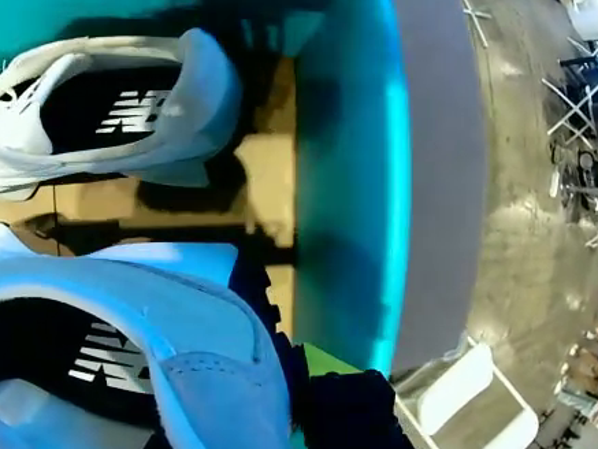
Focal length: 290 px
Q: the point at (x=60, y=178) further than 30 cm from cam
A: No.
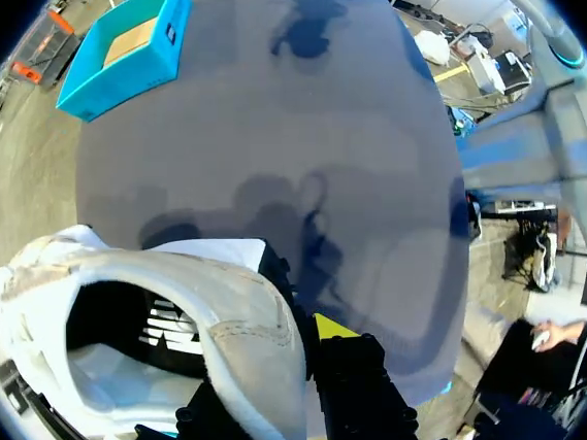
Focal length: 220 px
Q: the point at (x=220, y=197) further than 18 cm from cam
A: Yes.
